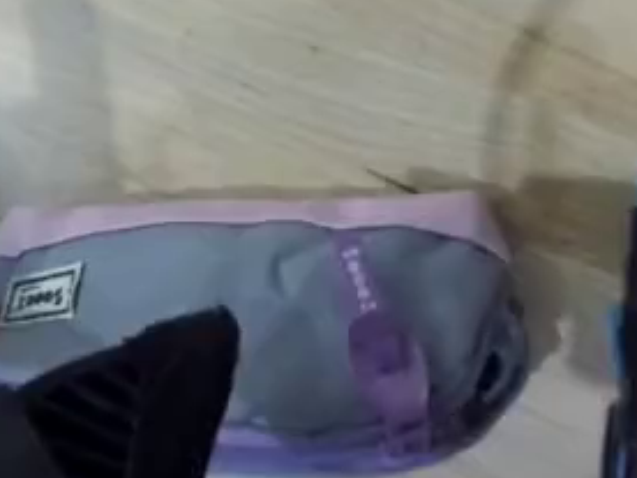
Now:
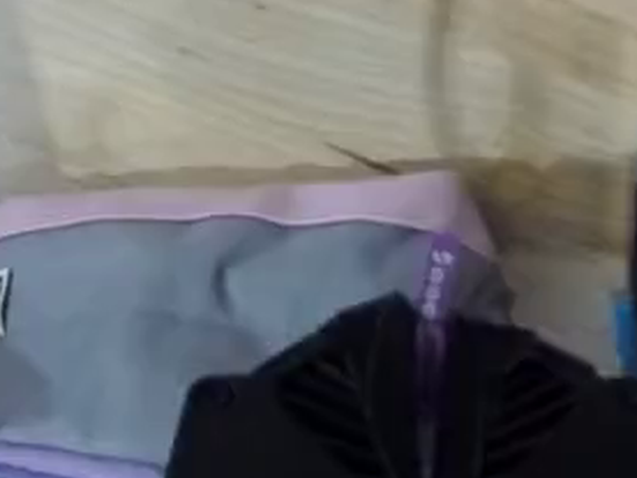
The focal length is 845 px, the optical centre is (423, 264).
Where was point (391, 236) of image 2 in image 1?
[427, 241]
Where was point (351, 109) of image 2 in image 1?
[388, 139]
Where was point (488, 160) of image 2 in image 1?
[501, 183]
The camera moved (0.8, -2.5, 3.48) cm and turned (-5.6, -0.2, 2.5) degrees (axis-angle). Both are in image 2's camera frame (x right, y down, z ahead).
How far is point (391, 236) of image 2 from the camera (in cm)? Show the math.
Same point in image 1: (427, 241)
Lens distortion: small
Without the rotation = (427, 241) rotated by (5.6, 0.2, -2.5) degrees = (427, 158)
Parallax in y = 158 - 236 = -78 px
Pixels from centre = 158 - 264 = -106 px
Depth = (focal length * move down - pixels from centre * move ahead) / parallax = (845 * (-2.5) - (-106) * 3.48) / (-78) = (-2112.5 - (-368.88)) / (-78) = -1743.62 / (-78) = 22.4 cm
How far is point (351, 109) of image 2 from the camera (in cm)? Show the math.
Same point in image 1: (388, 139)
Lens distortion: small
Without the rotation = (388, 139) rotated by (5.6, 0.2, -2.5) degrees = (383, 55)
Parallax in y = 55 - 109 = -54 px
Pixels from centre = 55 - 264 = -209 px
Depth = (focal length * move down - pixels from centre * move ahead) / parallax = (845 * (-2.5) - (-209) * 3.48) / (-54) = (-2112.5 - (-727.32)) / (-54) = -1385.18 / (-54) = 25.7 cm
